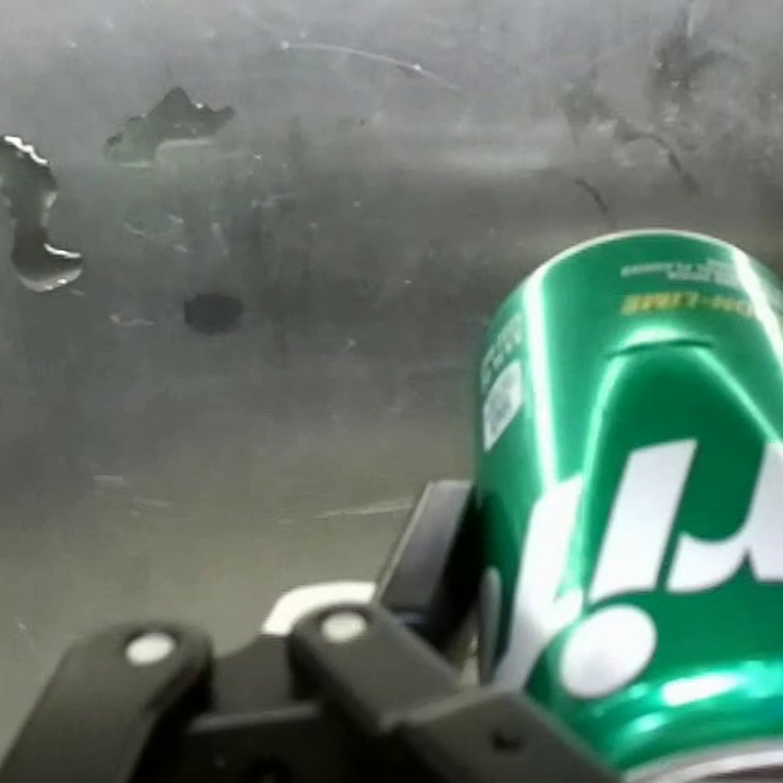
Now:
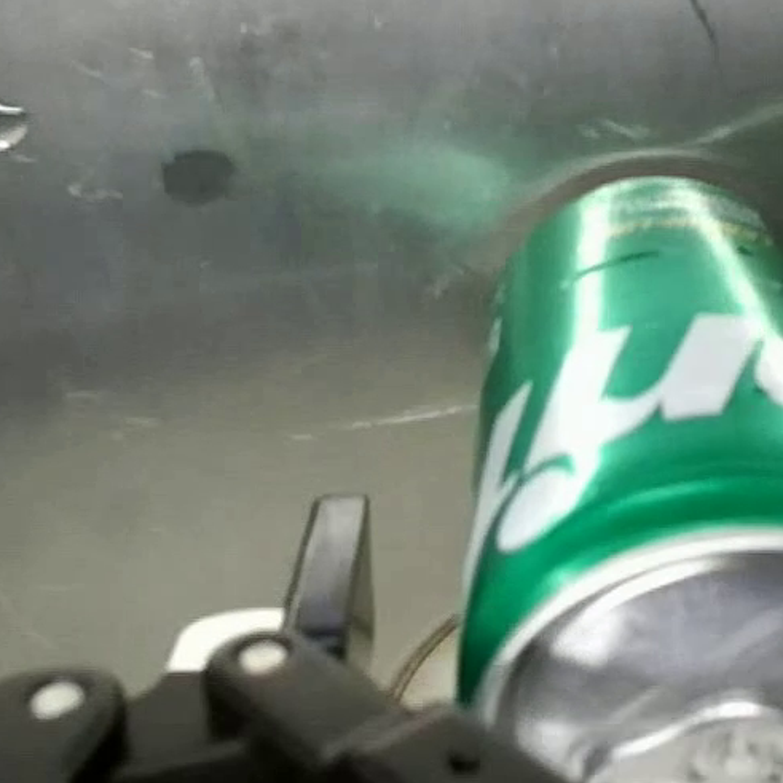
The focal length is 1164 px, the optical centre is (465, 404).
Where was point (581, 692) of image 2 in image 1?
hidden
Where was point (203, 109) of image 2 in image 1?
[219, 262]
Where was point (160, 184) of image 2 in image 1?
[181, 316]
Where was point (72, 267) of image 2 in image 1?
[109, 377]
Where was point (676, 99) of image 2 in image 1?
hidden
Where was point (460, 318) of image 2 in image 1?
[415, 431]
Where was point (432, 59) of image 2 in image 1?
[398, 234]
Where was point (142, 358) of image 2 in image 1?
[160, 451]
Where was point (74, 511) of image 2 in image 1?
[96, 573]
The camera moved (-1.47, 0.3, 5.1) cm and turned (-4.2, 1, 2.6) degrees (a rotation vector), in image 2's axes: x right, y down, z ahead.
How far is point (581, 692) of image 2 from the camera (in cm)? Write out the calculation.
In image 1: hidden, so can't triangulate
Depth ≈ 12.0 cm
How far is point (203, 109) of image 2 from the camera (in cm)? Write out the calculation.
In image 1: (219, 262)
Lens distortion: small
Corrected for the turn = (219, 262) rotated by (4.2, -1, -2.6) degrees = (187, 186)
Disparity in y = 186 − 109 = 77 px
Pixels from centre = 186 − 404 = -218 px
Depth = (focal length × move down − pixels from centre × move ahead) ÷ disparity = (1164 × 0.3 − (-218) × 5.1) ÷ 77 = (349.2 − (-1111.8)) ÷ 77 = 1461 ÷ 77 = 19.0 cm
